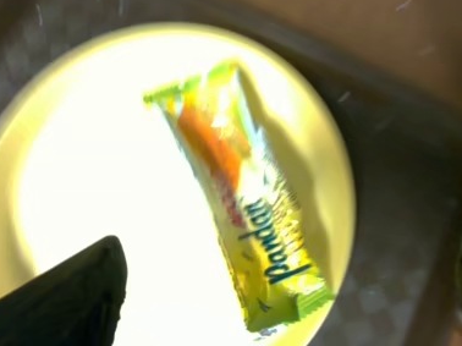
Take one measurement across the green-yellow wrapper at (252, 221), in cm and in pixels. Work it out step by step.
Real span ≈ 13.2 cm
Opposite edges: (188, 78), (297, 321)
Span in the image = √((297 - 188)² + (321 - 78)²) = 266 px
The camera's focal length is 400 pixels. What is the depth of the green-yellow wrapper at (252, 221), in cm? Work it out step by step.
Distance = focal length · real span / span in the image = 400 · 13.2 / 266 = 19.8 cm
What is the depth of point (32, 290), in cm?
7.0
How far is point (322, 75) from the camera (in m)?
0.228
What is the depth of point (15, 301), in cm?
6.6
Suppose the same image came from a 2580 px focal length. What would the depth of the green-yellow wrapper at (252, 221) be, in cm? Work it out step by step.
Distance = focal length · real span / span in the image = 2580 · 13.2 / 266 = 128.0 cm
